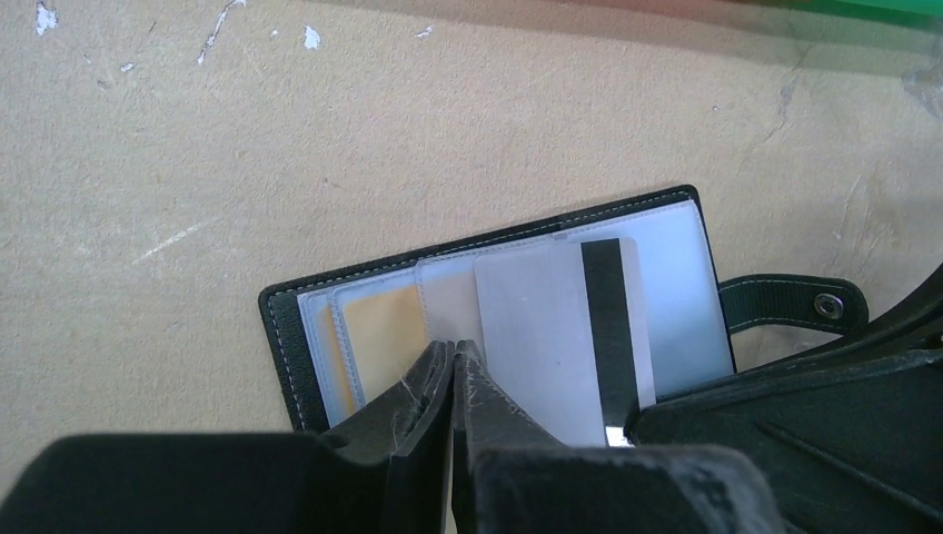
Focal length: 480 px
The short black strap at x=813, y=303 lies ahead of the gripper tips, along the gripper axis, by 0.03 m.
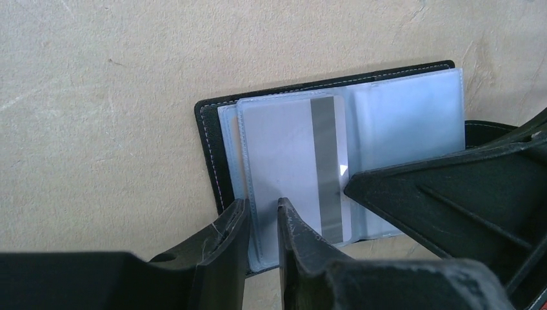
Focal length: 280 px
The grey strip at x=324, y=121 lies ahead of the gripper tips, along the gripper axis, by 0.03 m.
